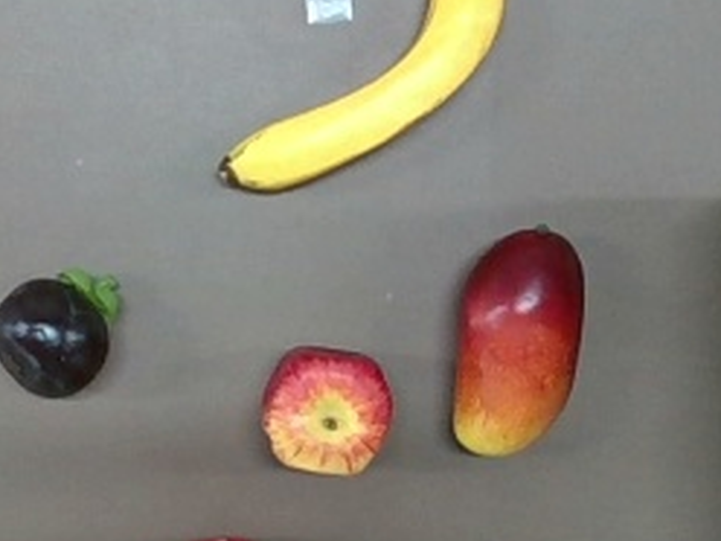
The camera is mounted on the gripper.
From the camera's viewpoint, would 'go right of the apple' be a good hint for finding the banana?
Yes.
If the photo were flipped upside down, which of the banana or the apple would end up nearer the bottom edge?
The banana.
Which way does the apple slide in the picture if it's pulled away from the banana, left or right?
Left.
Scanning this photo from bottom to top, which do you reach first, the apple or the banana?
The apple.
